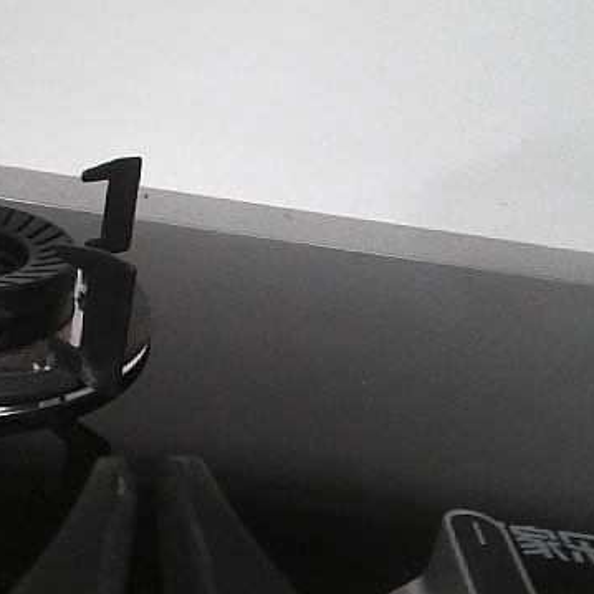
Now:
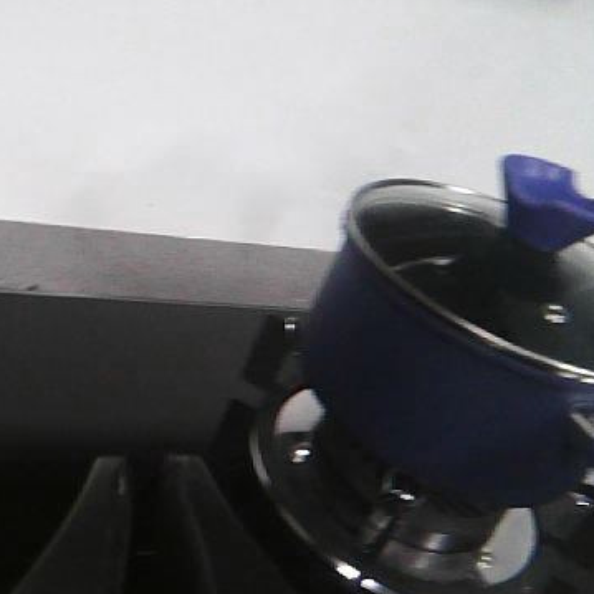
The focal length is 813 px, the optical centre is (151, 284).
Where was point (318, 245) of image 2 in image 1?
out of view
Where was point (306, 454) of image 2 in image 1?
out of view
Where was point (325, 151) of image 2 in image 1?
out of view
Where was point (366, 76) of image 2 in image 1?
out of view
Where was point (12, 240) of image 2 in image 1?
[356, 227]
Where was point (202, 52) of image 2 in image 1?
[570, 23]
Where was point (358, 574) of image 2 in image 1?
out of view
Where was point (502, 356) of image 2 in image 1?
out of view
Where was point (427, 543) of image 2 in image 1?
out of view
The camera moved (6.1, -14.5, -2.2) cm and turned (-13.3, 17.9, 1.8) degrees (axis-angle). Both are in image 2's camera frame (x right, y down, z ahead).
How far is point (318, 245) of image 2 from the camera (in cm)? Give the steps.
Match in image 1: out of view, so can't triangulate
Estimated depth ≈ 69.9 cm
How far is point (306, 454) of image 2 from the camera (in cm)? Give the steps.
Match in image 1: out of view, so can't triangulate
Estimated depth ≈ 45.6 cm
